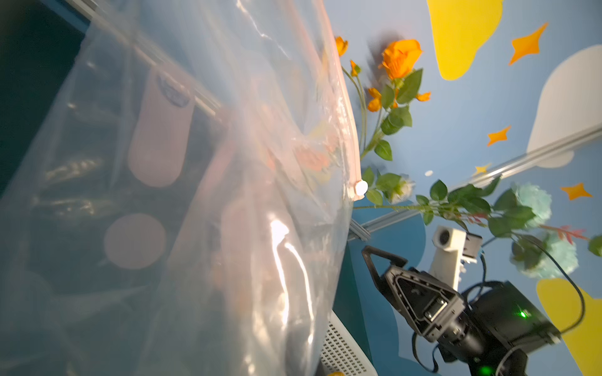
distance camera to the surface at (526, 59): 46.8 cm
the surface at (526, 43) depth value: 44.8 cm
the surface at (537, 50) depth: 45.8 cm
